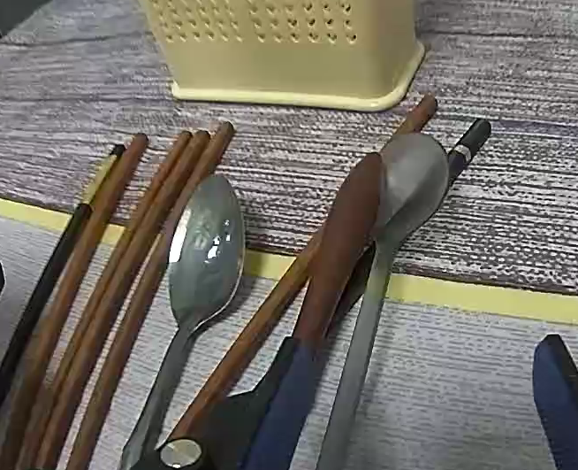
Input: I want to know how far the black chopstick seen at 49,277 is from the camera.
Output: 0.223m
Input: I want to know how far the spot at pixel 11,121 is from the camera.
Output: 0.339m
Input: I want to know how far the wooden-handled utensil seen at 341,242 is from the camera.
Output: 0.174m
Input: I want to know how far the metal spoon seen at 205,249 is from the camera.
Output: 0.185m
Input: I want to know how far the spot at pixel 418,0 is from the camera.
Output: 0.308m
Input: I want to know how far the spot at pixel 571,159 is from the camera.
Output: 0.193m
